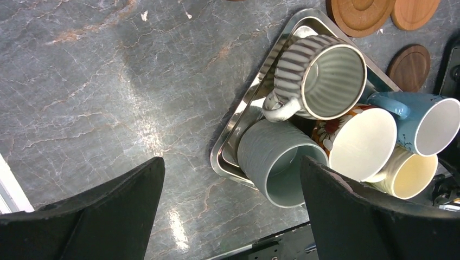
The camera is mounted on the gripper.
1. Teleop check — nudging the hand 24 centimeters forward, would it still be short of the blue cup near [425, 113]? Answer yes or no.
no
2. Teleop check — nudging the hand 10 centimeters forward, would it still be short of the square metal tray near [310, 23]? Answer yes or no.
yes
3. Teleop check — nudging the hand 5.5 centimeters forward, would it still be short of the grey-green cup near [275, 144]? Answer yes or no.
yes
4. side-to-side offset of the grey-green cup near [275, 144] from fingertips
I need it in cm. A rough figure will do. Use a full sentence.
Laterally, the grey-green cup near [275, 144] lies away from the gripper tips by 5 centimeters to the right.
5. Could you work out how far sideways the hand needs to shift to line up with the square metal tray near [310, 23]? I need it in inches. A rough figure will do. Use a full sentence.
The arm's lateral step to align the jaws with the square metal tray near [310, 23] is 4 inches to the right.
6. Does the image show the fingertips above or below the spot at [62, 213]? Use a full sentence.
The fingertips appear above the spot at [62, 213] in the image.
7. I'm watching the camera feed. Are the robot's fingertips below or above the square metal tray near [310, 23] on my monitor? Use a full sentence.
The robot's fingertips appear below the square metal tray near [310, 23] in the picture.
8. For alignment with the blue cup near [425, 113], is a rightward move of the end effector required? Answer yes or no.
yes
